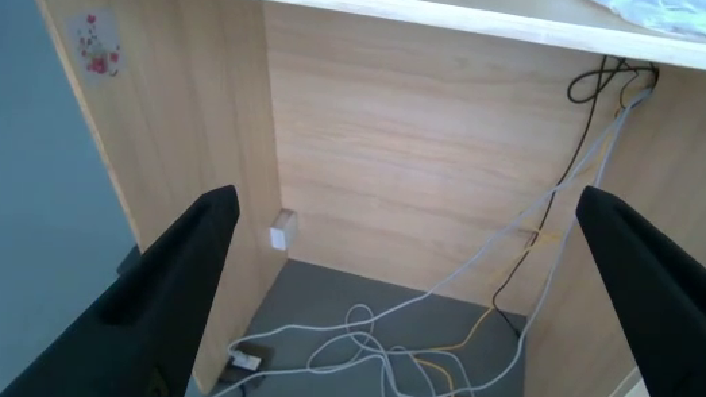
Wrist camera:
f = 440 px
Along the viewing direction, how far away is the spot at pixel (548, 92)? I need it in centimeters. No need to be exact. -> It's 90 centimeters away.
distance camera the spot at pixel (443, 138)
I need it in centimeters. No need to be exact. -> Looks like 103 centimeters.
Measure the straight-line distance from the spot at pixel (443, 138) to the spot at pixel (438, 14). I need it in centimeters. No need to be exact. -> Looks like 72 centimeters.
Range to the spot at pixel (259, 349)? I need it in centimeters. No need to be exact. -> Roughly 123 centimeters.
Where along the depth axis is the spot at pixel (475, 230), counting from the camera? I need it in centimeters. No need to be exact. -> Approximately 116 centimeters.
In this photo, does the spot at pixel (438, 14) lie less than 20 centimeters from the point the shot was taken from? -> no
